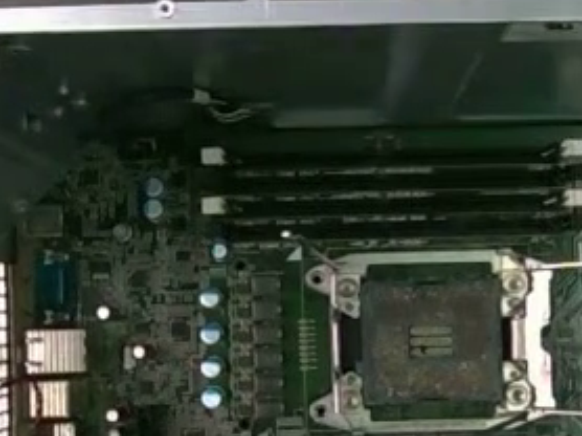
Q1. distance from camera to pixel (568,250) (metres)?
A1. Approximately 0.35 m.

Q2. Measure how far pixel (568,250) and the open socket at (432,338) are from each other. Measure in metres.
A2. Approximately 0.07 m.

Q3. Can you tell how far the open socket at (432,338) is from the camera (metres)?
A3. Approximately 0.34 m.

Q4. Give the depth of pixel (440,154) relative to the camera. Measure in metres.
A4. Approximately 0.35 m.

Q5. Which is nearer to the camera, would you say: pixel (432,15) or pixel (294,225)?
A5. Pixel (432,15).

